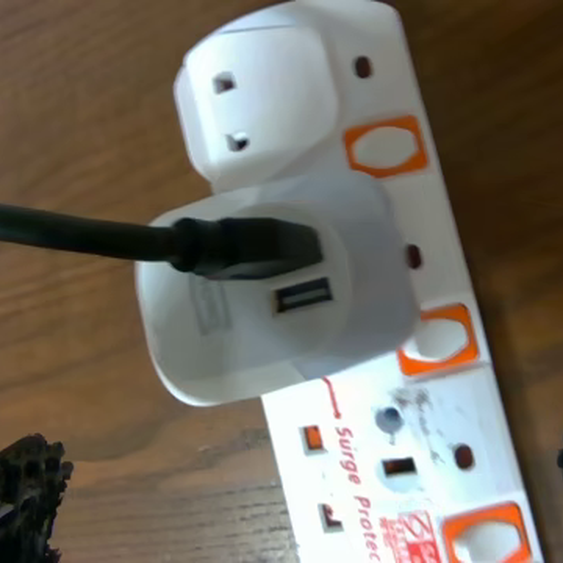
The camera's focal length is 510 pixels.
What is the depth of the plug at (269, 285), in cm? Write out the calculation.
True span ≈ 6.5 cm
Opposite edges: (143, 322), (405, 247)
Span in the image = √((405 − 143)² + (322 − 247)²) = 273 px
Distance = focal length × true span ÷ span in the image = 510 × 6.5 ÷ 273 = 12.1 cm
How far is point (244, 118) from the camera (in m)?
0.147
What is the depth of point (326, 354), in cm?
11.0
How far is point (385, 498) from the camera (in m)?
0.139
